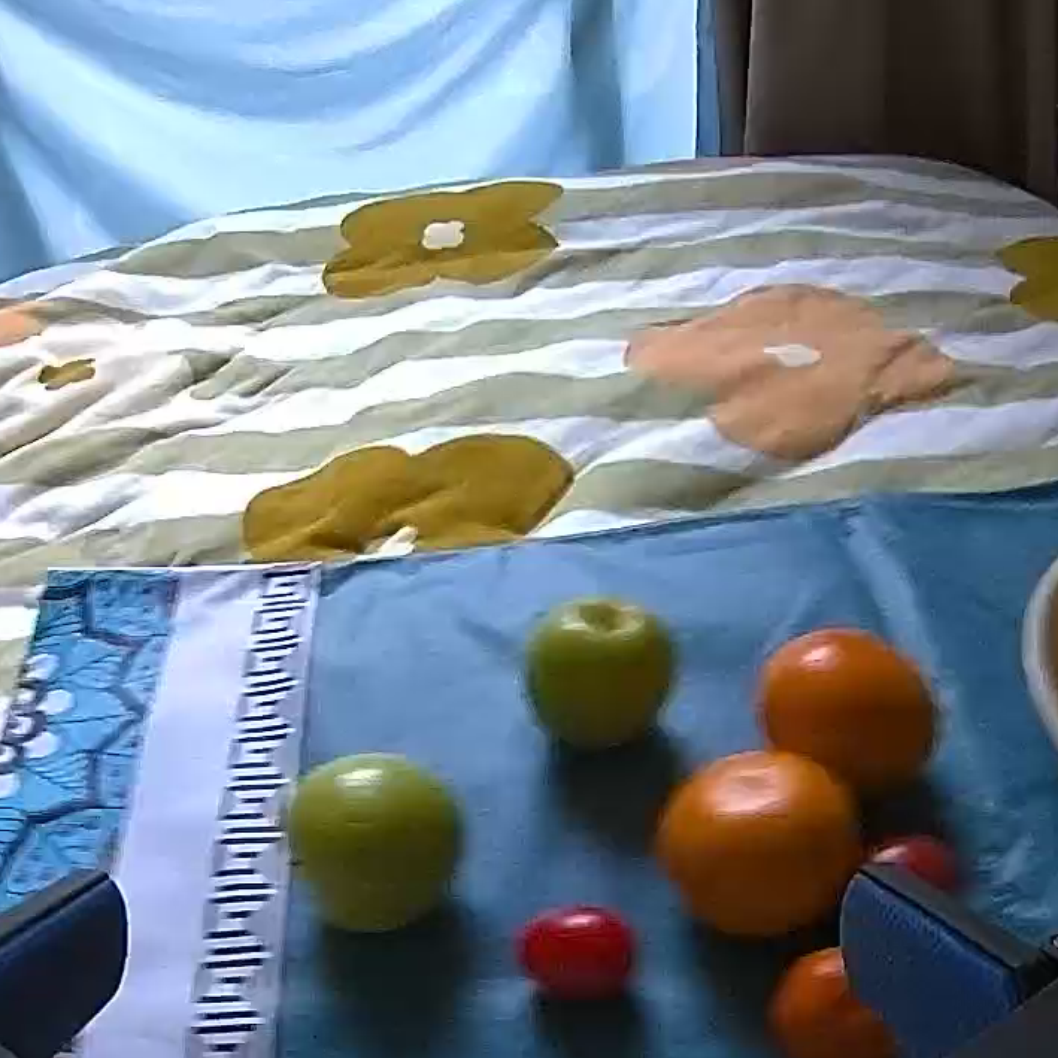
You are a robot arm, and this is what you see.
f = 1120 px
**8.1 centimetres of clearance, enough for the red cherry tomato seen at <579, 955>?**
yes

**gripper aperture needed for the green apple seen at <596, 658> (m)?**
Around 0.049 metres across.

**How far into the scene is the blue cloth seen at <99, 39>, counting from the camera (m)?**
The blue cloth seen at <99, 39> sits about 1.392 metres away.

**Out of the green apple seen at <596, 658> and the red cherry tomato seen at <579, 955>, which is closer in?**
The red cherry tomato, I think.

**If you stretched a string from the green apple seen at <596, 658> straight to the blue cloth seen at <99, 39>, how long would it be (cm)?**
Close to 146.9 centimetres.

